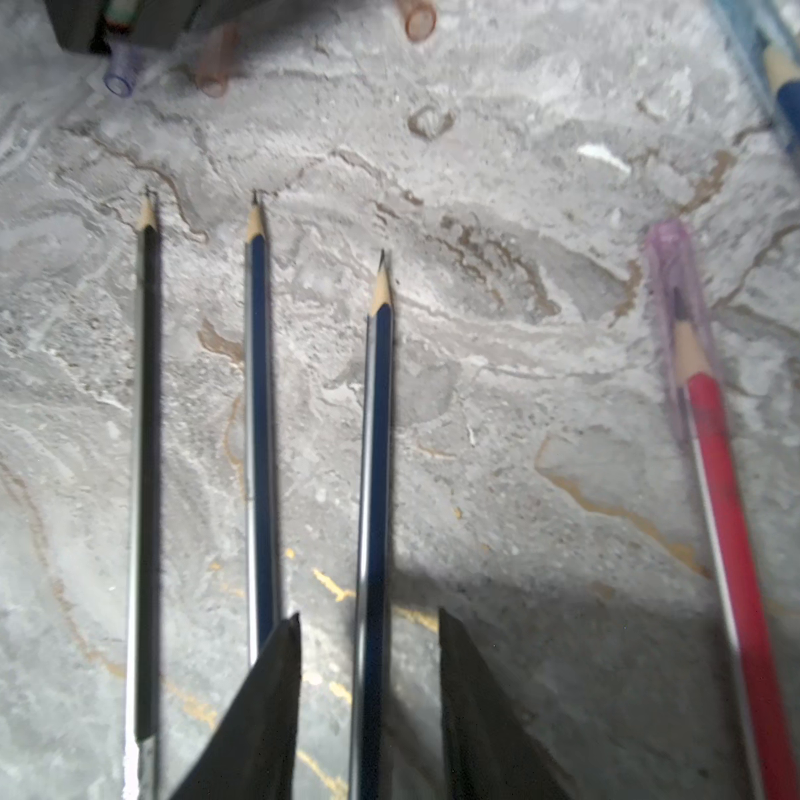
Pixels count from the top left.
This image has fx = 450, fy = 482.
what correction lines the end effector up with the bare blue pencil at pixel (375,450)? horizontal and vertical Left 0 millimetres; up 23 millimetres
What's the remaining forward stroke to the bare blue pencil at pixel (375,450)? Around 35 millimetres
